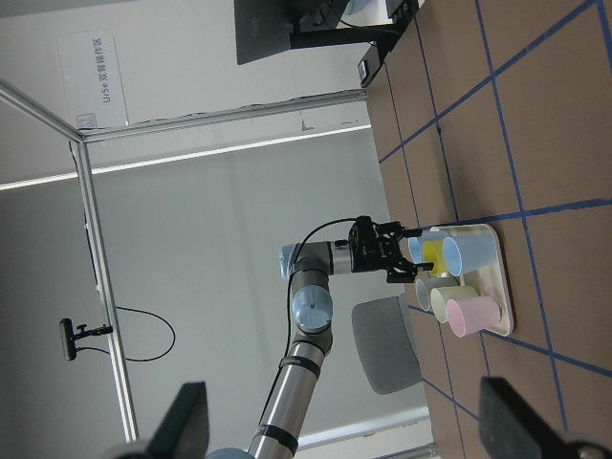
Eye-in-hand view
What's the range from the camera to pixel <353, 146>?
275.6 centimetres

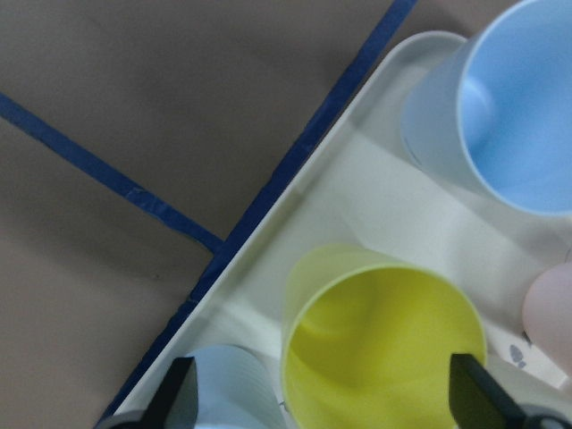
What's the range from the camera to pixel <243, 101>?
21.3 centimetres

